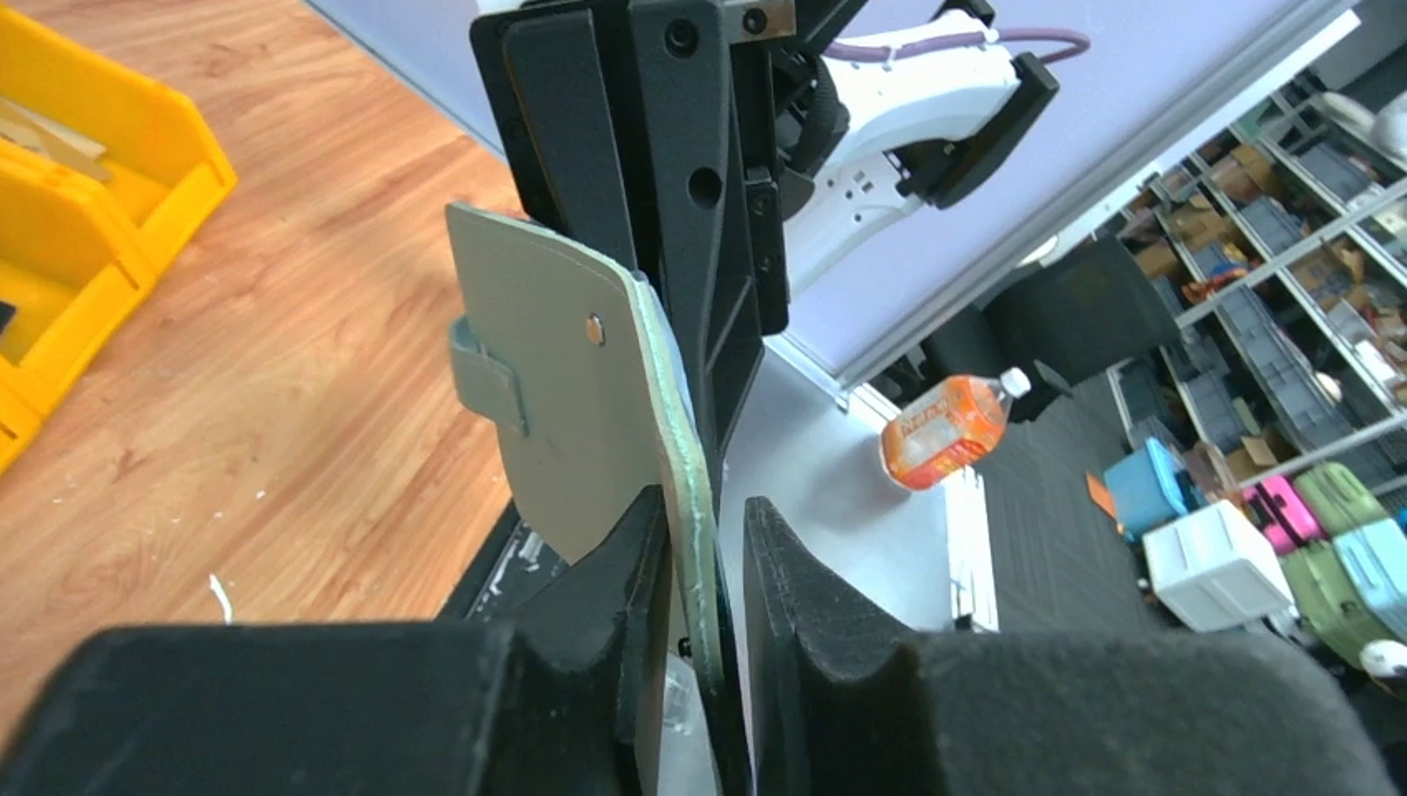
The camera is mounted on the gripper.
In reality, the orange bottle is 10cm wide.
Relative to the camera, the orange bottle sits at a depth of 87cm.
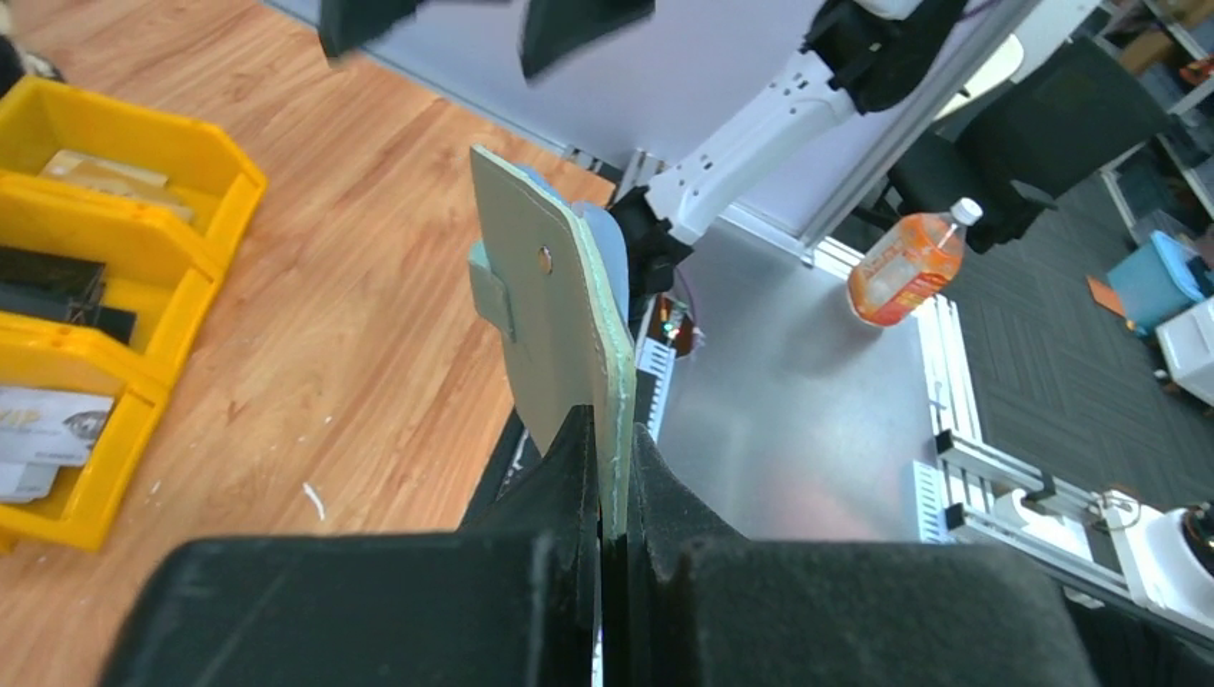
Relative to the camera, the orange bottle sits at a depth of 81cm.
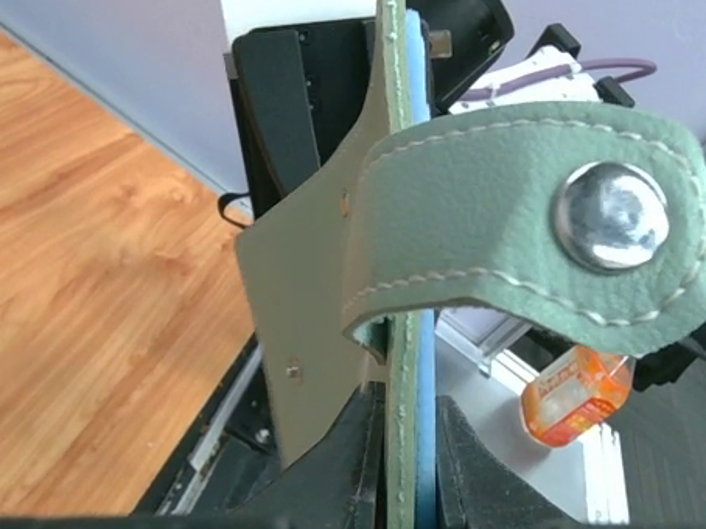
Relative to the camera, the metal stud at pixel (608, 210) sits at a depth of 7cm.
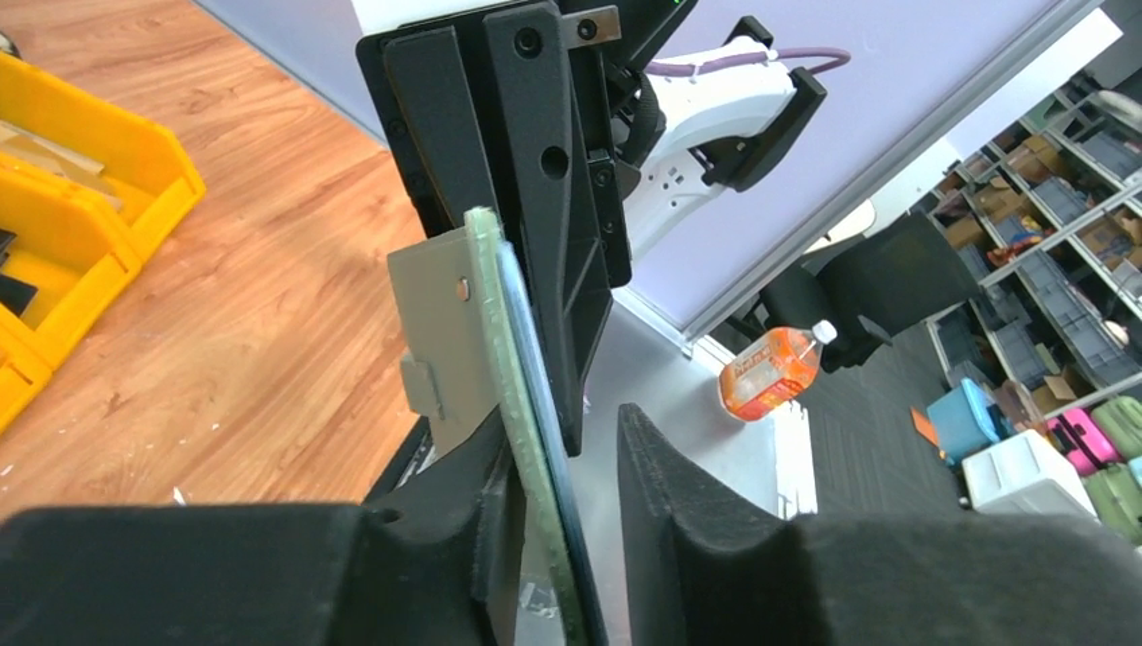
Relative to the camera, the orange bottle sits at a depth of 88cm.
